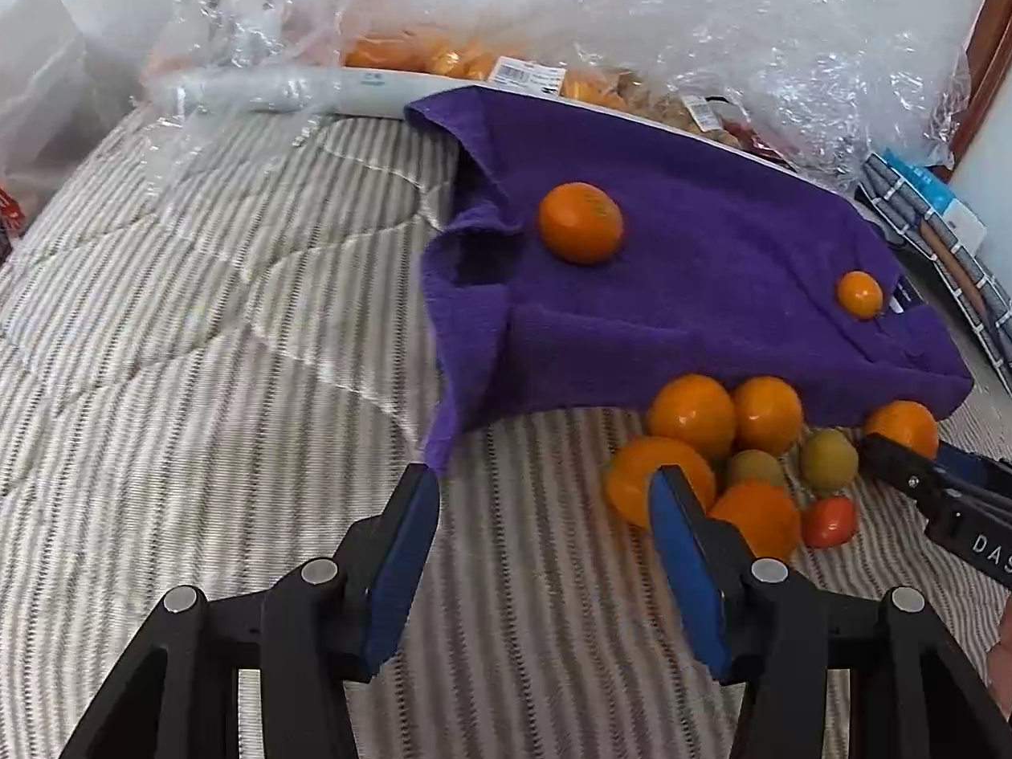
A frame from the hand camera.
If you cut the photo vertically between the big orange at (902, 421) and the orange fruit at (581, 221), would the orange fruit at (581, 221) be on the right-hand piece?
No.
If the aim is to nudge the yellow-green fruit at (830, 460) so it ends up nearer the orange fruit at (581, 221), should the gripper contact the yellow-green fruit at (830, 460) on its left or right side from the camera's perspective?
Right.
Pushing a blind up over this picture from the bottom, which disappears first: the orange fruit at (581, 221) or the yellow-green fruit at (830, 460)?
The yellow-green fruit.
